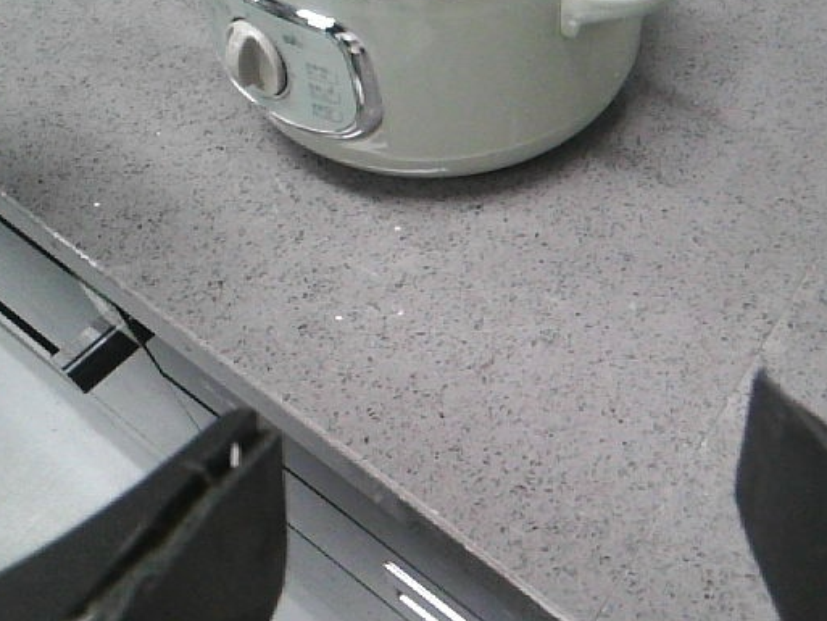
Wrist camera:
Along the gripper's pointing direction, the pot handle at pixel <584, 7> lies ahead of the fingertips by 276 mm.
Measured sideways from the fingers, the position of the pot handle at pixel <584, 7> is 37 mm right.
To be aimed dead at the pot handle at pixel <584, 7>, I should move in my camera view up.
